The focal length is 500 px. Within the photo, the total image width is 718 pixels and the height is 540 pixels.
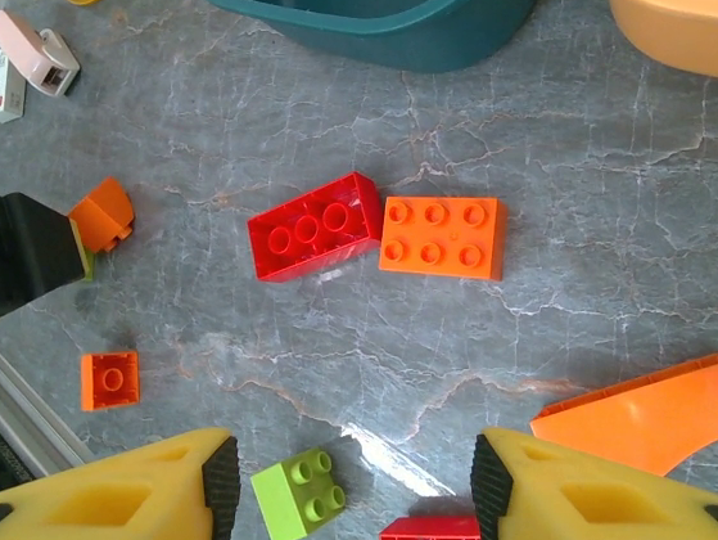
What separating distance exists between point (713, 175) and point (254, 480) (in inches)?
8.56

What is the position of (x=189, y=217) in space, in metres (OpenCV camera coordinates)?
(-0.102, -0.031, 0.299)

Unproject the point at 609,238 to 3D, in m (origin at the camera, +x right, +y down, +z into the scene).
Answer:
(0.095, -0.012, 0.191)

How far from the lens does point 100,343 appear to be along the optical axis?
1.078ft

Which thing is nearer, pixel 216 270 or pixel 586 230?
pixel 586 230

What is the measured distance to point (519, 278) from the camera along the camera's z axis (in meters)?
0.206

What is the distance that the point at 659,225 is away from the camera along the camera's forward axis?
0.184 meters

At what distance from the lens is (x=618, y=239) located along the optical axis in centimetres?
19.0

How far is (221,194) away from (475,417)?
183 millimetres

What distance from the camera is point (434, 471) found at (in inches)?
8.48

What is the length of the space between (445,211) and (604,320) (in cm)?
7.3

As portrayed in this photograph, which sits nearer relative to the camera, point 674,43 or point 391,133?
point 674,43

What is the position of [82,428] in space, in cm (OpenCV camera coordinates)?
(-18.3, 10.5, 33.0)

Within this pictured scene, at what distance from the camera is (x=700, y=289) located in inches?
6.93

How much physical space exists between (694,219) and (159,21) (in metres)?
0.330

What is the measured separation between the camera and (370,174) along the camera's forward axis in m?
0.243

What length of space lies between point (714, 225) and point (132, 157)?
0.321m

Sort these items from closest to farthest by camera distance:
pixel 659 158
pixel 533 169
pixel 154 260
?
1. pixel 659 158
2. pixel 533 169
3. pixel 154 260

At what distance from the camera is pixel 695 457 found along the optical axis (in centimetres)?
17.3

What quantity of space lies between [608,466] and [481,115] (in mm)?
175

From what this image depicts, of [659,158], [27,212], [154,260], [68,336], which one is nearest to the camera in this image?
[659,158]

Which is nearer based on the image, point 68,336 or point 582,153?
point 582,153

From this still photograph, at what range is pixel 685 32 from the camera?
140 mm
